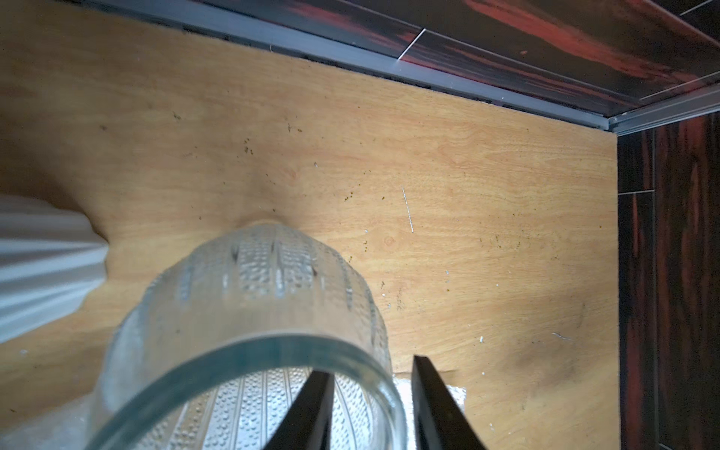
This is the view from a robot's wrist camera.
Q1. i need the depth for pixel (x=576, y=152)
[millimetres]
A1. Looks like 470 millimetres.

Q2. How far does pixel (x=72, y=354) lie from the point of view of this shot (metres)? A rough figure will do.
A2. That's 0.19 metres.

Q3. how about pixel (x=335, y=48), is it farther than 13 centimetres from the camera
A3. yep

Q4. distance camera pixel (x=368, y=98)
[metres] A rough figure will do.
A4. Maybe 0.29 metres.

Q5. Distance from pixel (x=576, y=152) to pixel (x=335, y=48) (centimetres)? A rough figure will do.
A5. It comes to 47 centimetres.

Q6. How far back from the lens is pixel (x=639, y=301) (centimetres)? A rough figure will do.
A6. 50 centimetres from the camera.

